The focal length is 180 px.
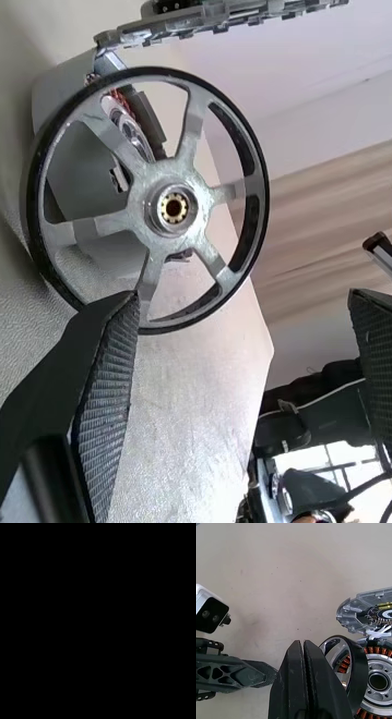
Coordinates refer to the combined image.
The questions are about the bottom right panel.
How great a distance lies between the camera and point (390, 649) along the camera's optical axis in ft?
0.62

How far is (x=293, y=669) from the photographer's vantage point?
0.241ft

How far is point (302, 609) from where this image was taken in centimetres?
27.8

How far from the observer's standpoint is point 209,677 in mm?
150

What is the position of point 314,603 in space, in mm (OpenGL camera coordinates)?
(31, 28, -281)

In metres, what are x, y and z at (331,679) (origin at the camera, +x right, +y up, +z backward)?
(0.014, -0.023, -0.070)

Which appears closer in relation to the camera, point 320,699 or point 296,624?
point 320,699

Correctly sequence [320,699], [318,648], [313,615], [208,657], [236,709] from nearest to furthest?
[320,699], [318,648], [208,657], [236,709], [313,615]

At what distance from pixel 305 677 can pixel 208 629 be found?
159mm

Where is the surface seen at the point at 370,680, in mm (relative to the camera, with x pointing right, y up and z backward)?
(73, -57, -174)

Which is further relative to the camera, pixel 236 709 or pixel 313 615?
pixel 313 615

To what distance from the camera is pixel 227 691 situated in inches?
5.97

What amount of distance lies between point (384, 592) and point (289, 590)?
0.20m

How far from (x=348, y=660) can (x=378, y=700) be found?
0.04 metres

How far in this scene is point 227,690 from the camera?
0.494 feet

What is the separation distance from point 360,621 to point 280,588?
182 mm

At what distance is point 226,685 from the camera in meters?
0.15

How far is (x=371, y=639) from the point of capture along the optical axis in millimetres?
190

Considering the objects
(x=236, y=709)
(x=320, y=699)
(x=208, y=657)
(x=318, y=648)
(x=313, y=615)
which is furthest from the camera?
(x=313, y=615)

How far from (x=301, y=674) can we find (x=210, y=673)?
112 mm

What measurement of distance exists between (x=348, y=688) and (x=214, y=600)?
155mm

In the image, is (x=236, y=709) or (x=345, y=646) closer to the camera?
(x=345, y=646)

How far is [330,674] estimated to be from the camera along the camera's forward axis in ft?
0.24
